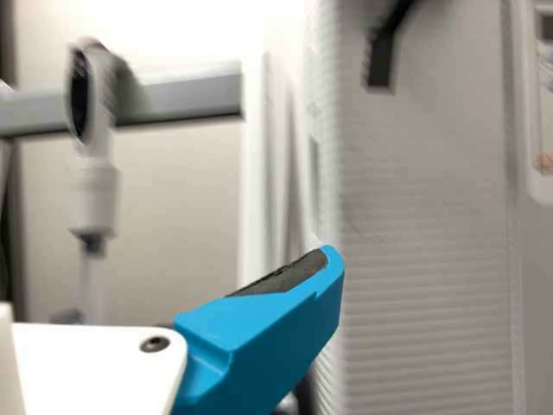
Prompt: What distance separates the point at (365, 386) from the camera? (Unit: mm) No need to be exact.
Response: 246

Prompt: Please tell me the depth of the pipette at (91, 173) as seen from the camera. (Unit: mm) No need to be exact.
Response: 297

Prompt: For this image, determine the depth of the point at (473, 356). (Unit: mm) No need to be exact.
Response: 248

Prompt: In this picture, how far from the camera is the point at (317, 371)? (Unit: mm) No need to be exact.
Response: 282

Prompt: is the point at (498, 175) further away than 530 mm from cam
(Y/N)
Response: N.

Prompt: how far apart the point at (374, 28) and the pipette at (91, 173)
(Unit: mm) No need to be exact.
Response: 231

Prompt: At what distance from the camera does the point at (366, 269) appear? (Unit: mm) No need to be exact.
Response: 243

